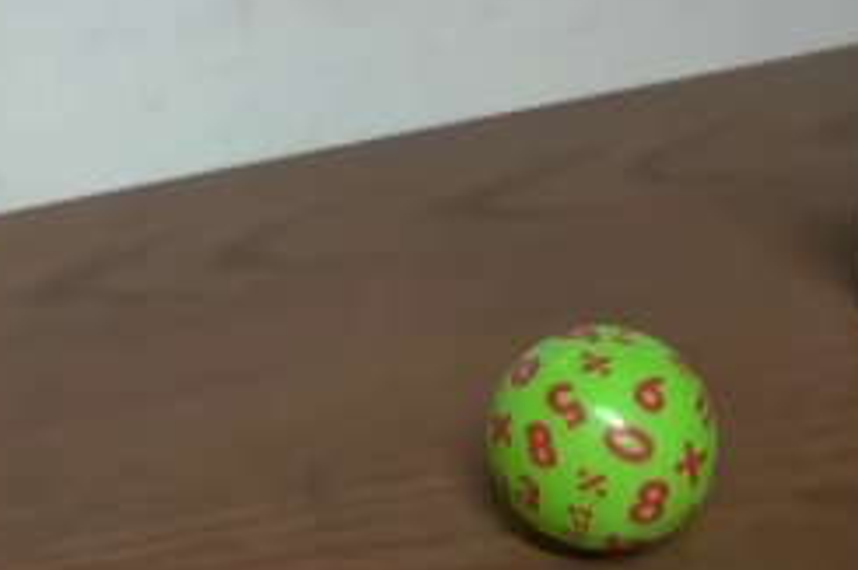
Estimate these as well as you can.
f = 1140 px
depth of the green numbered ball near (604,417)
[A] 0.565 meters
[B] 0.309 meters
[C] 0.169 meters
[B] 0.309 meters
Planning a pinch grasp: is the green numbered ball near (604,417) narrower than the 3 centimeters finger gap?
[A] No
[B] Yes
[A] No
